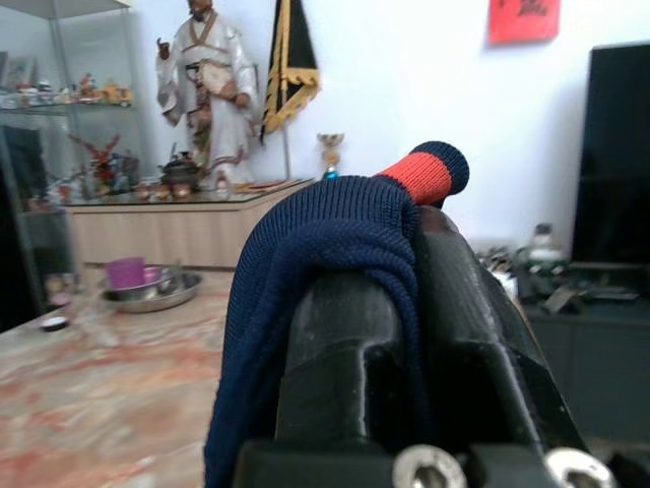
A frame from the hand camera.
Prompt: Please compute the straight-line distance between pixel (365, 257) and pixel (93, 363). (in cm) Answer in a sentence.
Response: The real-world distance between pixel (365, 257) and pixel (93, 363) is approximately 69.4 centimetres.

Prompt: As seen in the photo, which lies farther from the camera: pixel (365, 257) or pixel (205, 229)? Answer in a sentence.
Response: As for pixel (365, 257) and pixel (205, 229), the farther away is pixel (205, 229).

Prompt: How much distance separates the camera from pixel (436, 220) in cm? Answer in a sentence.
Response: The distance from the camera to pixel (436, 220) is 8.8 centimetres.

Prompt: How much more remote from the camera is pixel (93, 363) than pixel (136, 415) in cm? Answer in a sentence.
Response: The range offset of pixel (93, 363) beyond pixel (136, 415) is 13.2 centimetres.

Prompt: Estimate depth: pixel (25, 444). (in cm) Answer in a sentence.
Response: From where the picture was taken, pixel (25, 444) is about 45.0 centimetres away.

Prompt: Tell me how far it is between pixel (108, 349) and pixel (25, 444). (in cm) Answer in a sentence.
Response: The vector from pixel (108, 349) to pixel (25, 444) has a length of 22.5 centimetres.

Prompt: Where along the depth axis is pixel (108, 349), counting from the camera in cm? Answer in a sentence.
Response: The image puts pixel (108, 349) at a depth of 66.9 centimetres.

